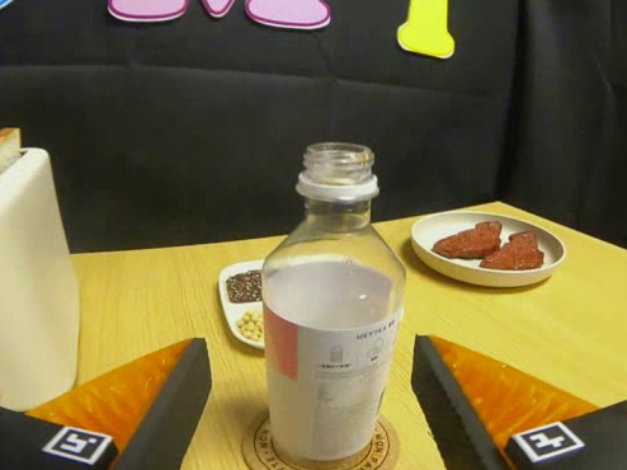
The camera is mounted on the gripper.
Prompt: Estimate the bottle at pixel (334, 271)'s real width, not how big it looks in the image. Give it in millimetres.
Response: 55 millimetres

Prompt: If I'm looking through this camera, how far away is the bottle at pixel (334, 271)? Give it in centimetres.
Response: 15.2 centimetres

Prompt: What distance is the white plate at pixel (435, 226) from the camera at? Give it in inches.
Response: 22.1 inches

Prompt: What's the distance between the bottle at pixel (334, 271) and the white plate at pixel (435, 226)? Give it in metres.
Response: 0.440 metres

